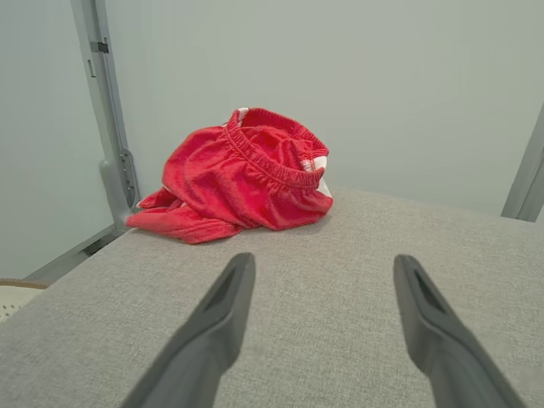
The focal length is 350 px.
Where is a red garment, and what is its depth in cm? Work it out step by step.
Location: (244, 169)
Edges: (217, 126), (235, 233)
Apparent size = sqrt((235 - 217)**2 + (233 - 126)**2) = 109 px
Physical size ~ 12.6 cm
Distance from the camera = focal length * physical size / apparent size = 350 * 12.6 / 109 = 40.5 cm
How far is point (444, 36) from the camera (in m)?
0.641
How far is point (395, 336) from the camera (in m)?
0.261
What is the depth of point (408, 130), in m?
0.737
